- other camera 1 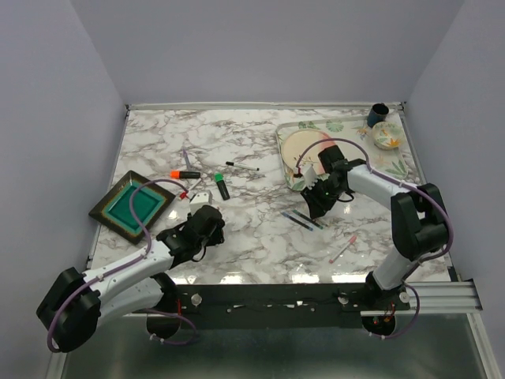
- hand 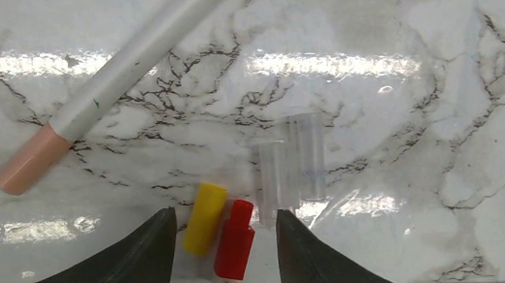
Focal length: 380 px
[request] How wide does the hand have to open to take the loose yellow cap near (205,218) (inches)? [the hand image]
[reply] 0.5 in.
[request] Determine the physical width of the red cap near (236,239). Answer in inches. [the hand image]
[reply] 0.5 in.
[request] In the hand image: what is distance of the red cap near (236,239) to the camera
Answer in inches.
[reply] 6.5 in.
